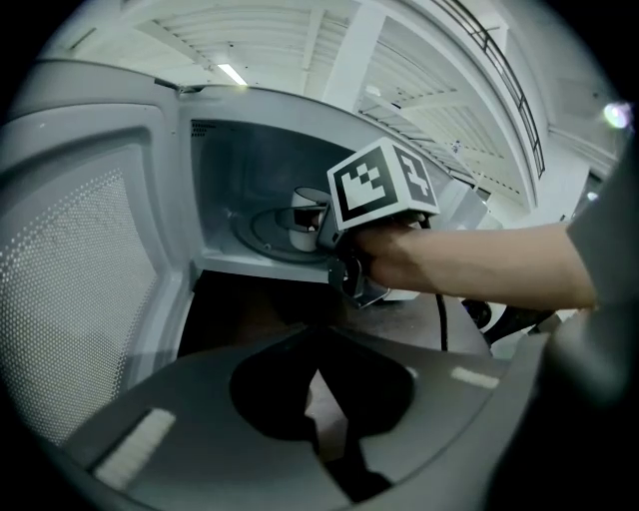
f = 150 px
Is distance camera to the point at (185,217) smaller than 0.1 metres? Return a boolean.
False
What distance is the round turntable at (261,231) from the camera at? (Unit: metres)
0.272 metres
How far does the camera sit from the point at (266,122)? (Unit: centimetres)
10.2 centimetres
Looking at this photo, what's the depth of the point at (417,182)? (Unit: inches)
3.8 inches
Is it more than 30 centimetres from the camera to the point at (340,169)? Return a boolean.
False
